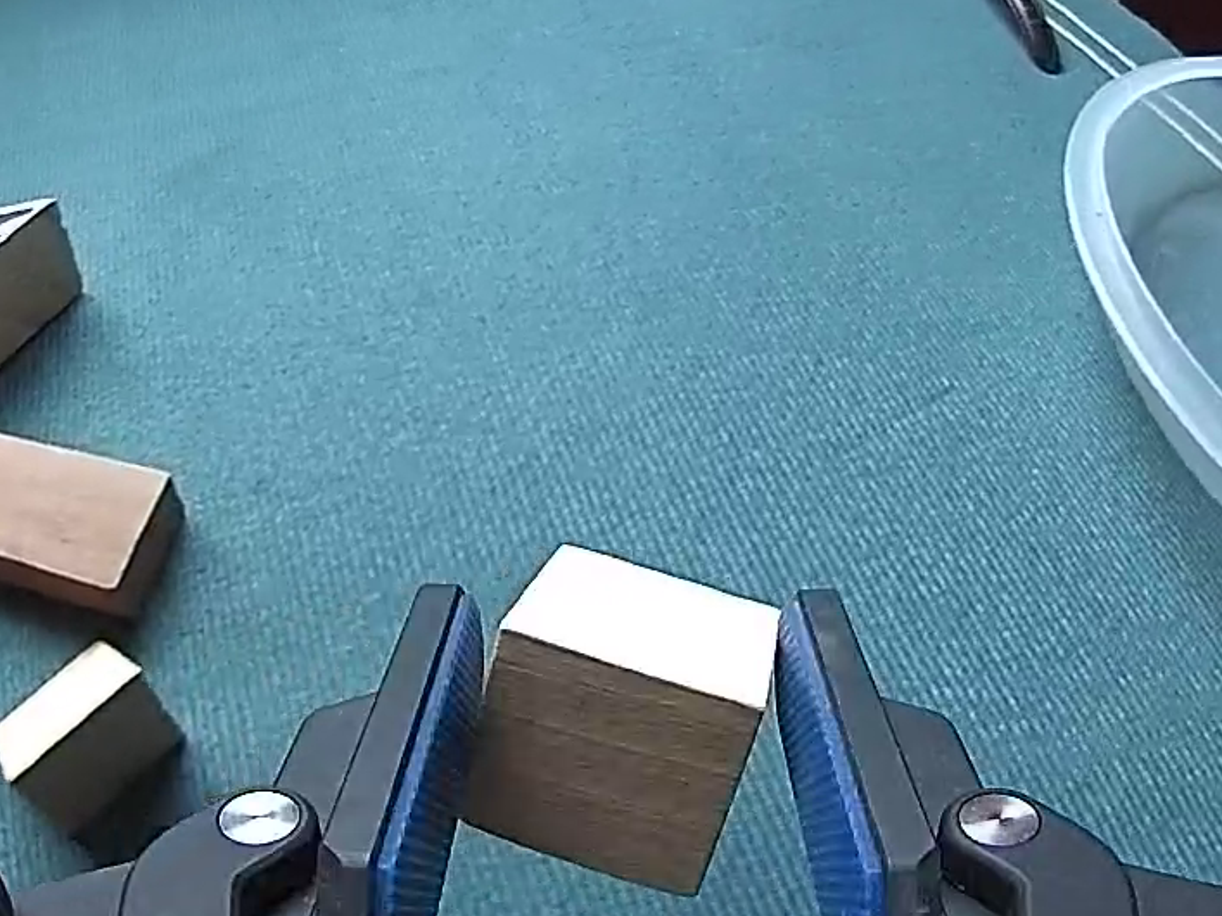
**Dragging the mouse pointer from the wooden cube near 633,683 to the small plain wooden block near 76,527 in this image, which way would it move, right or left?**
left

**Suppose someone mistakenly exchanged the positions of the small plain wooden block near 76,527 and the wooden cube near 633,683. Would the wooden cube near 633,683 end up on the right or left of the small plain wooden block near 76,527 from this camera's view?**
left

**Which fits the blank to make this false, farther from or closer to: 'the small plain wooden block near 76,527 is ___ the camera than the wooden cube near 633,683'?**
closer to

